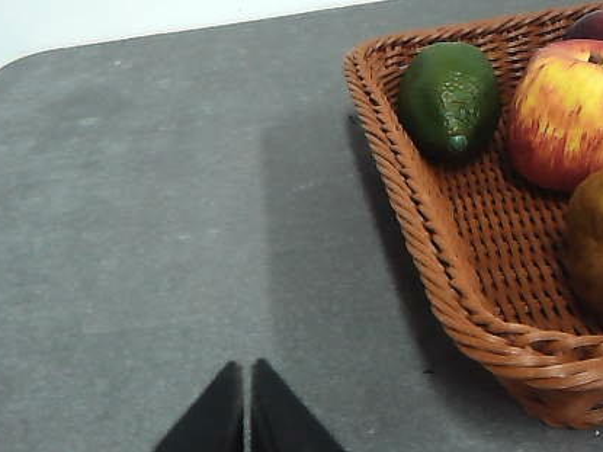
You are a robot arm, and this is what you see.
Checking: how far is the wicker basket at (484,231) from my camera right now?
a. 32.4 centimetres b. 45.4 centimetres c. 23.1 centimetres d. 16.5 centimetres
a.
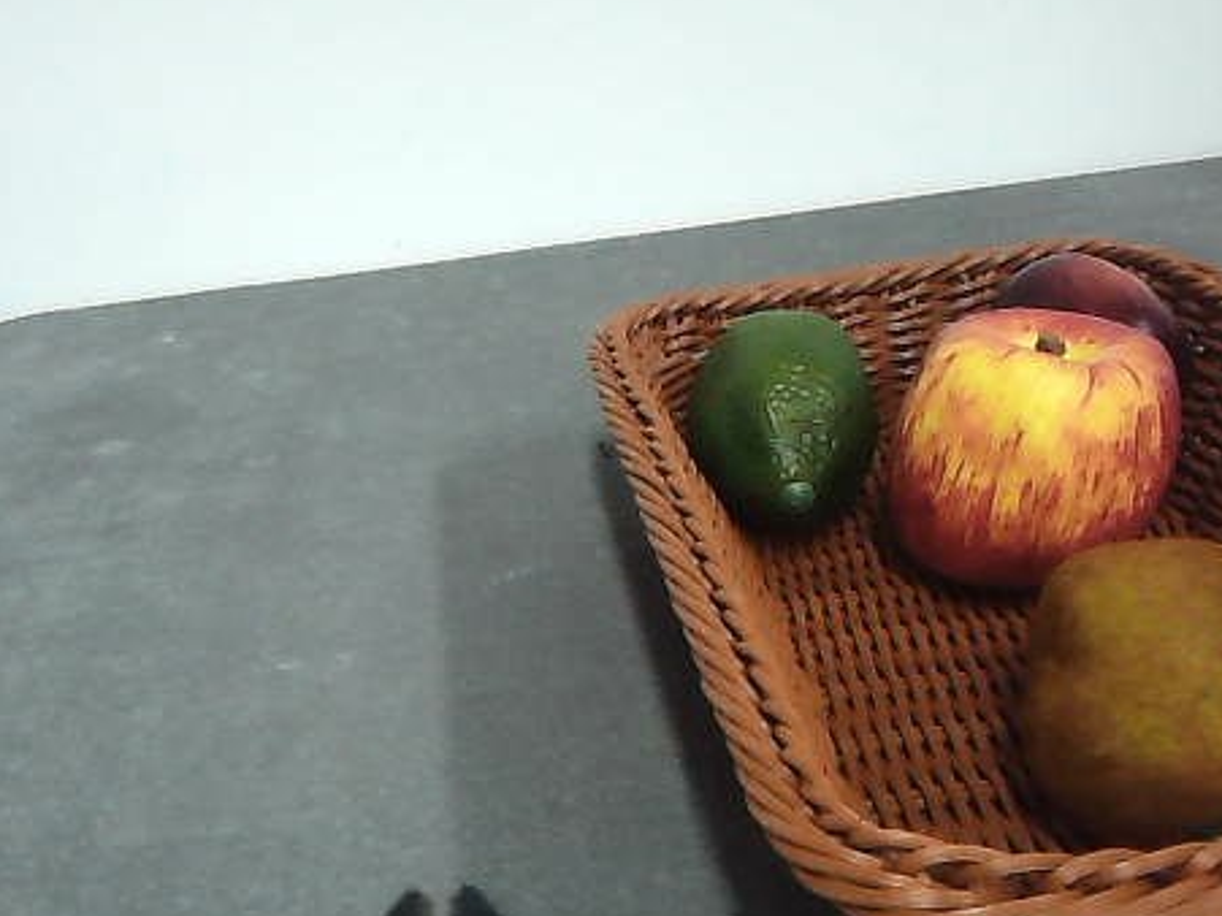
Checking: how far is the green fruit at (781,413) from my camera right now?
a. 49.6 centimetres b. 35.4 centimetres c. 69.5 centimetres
b.
